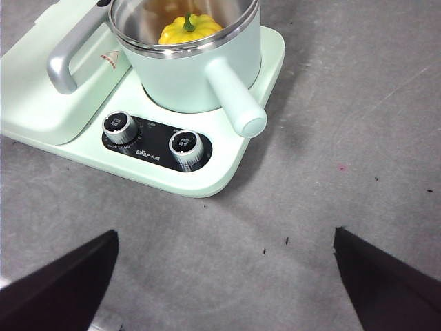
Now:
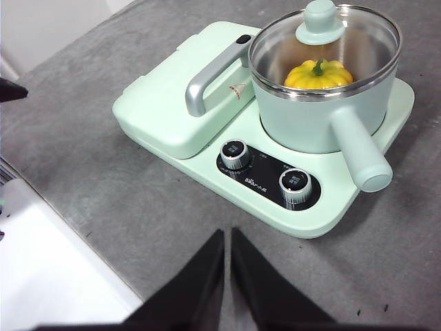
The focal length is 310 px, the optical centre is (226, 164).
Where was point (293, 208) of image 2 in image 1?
[189, 170]
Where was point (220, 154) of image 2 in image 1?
[104, 130]
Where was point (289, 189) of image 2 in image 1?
[181, 152]
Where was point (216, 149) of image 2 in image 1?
[99, 126]
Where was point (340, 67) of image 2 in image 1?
[209, 20]
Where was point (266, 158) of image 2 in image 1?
[155, 126]
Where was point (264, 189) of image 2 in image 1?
[158, 158]
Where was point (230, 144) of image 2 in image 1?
[112, 118]
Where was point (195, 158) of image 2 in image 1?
[77, 141]
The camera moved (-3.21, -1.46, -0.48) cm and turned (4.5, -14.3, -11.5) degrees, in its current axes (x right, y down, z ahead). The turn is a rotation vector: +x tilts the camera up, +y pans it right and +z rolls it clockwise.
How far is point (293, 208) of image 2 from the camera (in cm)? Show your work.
Same point in image 1: (189, 170)
Lens distortion: small
Corrected for the turn = (189, 170) rotated by (-4.5, 14.3, 11.5) degrees = (263, 195)
Parallax in x = 263 - 293 = -30 px
Pixels from centre = 263 - 226 = 37 px
Depth = (focal length * move right - pixels from centre * move ahead) / parallax = (310 * (-3.21) - 37 * (-0.48)) / (-30) = (-995.1 - (-17.76)) / (-30) = -977.34 / (-30) = 32.6 cm
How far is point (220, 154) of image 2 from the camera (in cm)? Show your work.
Same point in image 1: (104, 130)
Lens distortion: small
Corrected for the turn = (104, 130) rotated by (-4.5, 14.3, 11.5) degrees = (193, 141)
Parallax in x = 193 - 220 = -27 px
Pixels from centre = 193 - 226 = -33 px
Depth = (focal length * move right - pixels from centre * move ahead) / parallax = (310 * (-3.21) - (-33) * (-0.48)) / (-27) = (-995.1 - 15.84) / (-27) = -1010.94 / (-27) = 37.4 cm
